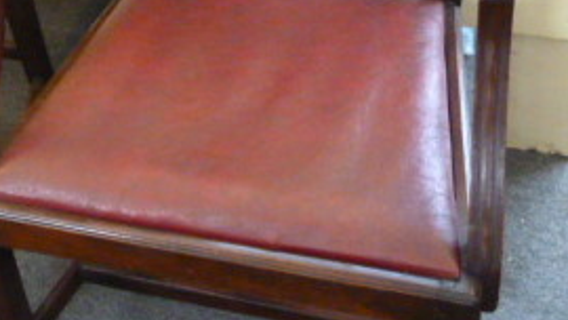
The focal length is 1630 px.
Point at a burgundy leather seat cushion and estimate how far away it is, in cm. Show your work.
Location: (253, 125)
Opposite edges: (34, 112), (447, 133)
Span in pixels = √((447 − 34)² + (133 − 112)²) = 414 px
True span ≈ 46.5 cm
Depth = focal length × true span / span in pixels = 1630 × 46.5 / 414 = 183.1 cm
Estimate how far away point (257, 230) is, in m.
1.74
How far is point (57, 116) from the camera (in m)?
1.90
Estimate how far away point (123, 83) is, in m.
1.92
